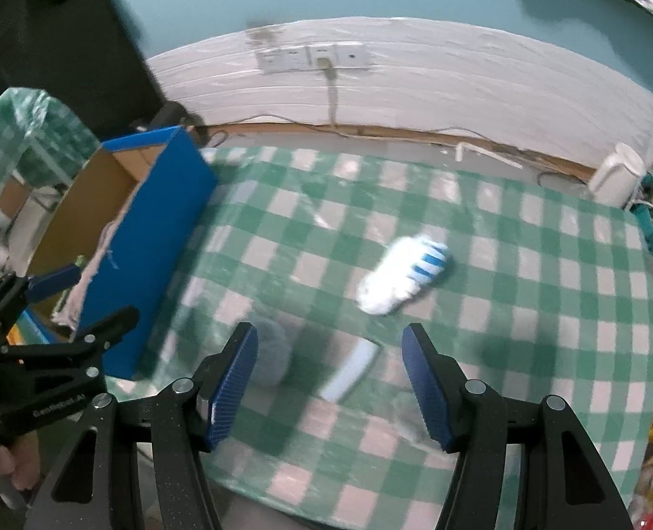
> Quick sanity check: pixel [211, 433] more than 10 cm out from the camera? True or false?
false
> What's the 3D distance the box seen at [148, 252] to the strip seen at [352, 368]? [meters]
0.255 m
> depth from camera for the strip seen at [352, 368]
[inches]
10.1 in
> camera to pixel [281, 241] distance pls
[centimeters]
32.8 cm
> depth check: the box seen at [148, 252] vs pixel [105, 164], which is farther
pixel [105, 164]
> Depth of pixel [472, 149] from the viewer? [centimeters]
79.7 cm
